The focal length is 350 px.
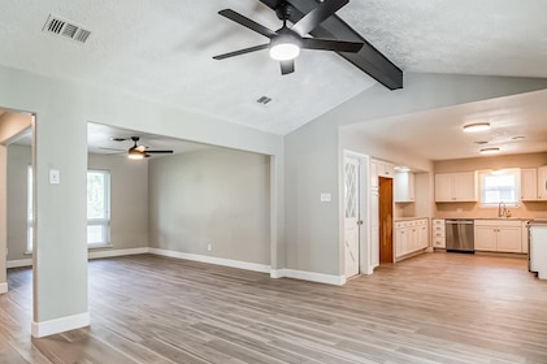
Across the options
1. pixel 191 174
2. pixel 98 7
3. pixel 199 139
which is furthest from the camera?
pixel 191 174

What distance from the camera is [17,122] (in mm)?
4057

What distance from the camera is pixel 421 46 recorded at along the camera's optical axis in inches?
159

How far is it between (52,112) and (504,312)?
5400mm

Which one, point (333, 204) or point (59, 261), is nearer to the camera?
point (59, 261)

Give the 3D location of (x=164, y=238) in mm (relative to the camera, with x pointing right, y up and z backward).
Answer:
(-2876, -1485, -8666)

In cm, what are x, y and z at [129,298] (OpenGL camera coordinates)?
(-200, -161, -445)

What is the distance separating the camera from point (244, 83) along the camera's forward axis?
4.41 metres

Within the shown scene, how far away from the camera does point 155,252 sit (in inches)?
346

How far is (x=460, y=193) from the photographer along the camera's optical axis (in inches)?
396

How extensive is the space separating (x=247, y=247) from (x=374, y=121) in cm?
341

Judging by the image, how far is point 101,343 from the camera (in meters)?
2.89

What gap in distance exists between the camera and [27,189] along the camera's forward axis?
22.2 ft

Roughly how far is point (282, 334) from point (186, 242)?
17.5ft

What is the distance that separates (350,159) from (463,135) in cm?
208

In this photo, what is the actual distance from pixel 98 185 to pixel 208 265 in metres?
3.65

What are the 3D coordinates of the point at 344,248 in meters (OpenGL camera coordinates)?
(1.15, -1.14, -5.96)

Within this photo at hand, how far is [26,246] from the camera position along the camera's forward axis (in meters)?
6.65

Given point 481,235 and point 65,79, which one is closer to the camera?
point 65,79

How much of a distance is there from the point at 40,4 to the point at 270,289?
438 cm

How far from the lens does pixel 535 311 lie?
440 centimetres

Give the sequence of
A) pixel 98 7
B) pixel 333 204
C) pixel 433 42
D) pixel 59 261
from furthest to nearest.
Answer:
pixel 333 204 → pixel 433 42 → pixel 59 261 → pixel 98 7

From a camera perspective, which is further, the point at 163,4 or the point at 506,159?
the point at 506,159
